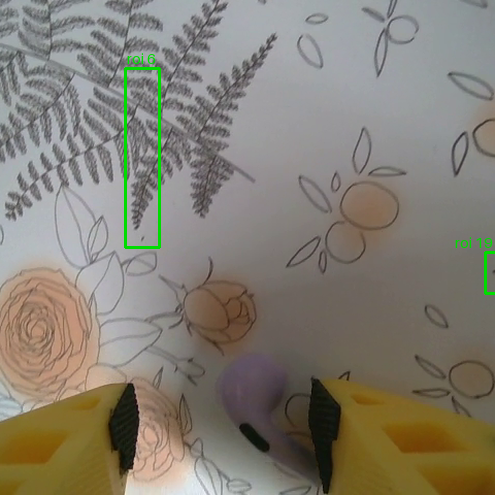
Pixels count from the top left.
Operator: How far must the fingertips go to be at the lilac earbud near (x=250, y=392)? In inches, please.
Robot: 0.3 inches
